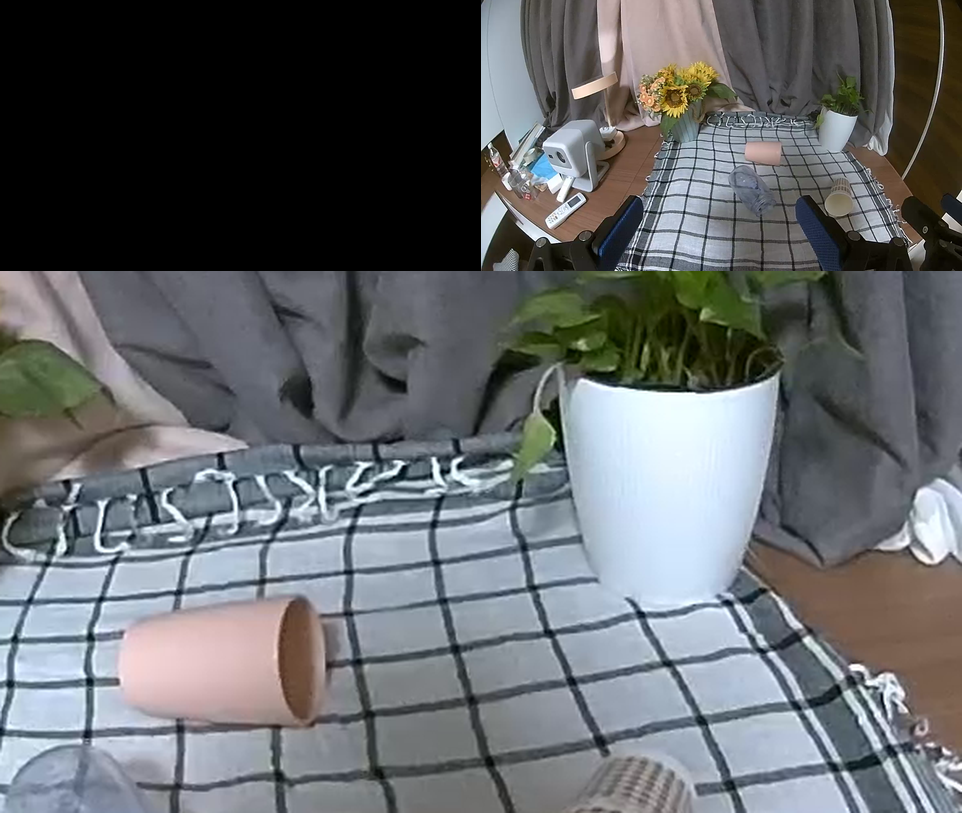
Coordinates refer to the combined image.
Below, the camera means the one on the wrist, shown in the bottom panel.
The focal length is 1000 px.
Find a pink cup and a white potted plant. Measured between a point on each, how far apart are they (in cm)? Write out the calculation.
Pink cup: pixel (222, 661), depth ≈ 54.0 cm
White potted plant: pixel (671, 456), depth ≈ 55.9 cm
Gap in the image plane ≈ 28.1 cm
Depth gap = 55.9 − 54.0 = 1.9 cm
Total distance = √(gap in the image plane² + depth gap²) = √(28.1² + 1.9²) = 28.2 cm
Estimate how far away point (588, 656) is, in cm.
59.4
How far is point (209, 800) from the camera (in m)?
0.526
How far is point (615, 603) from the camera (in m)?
0.638
